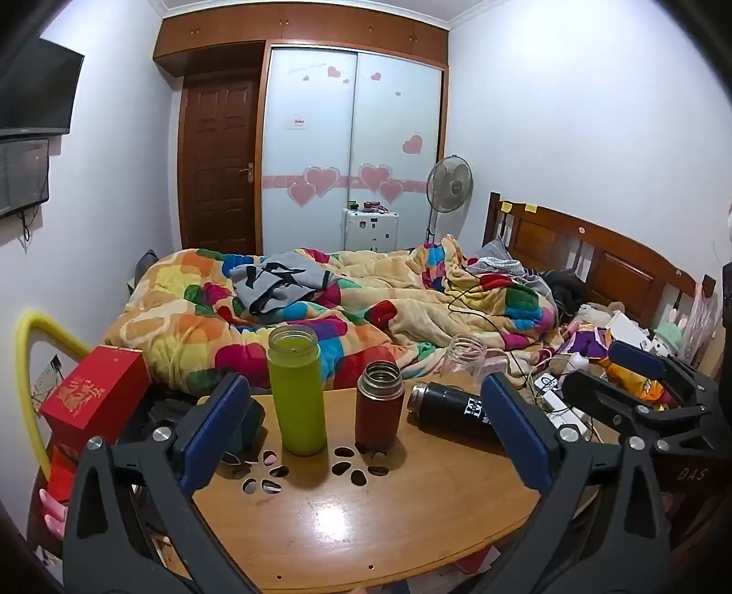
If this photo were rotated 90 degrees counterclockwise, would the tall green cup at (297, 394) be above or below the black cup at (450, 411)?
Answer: below
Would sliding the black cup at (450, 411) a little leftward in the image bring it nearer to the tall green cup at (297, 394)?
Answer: yes
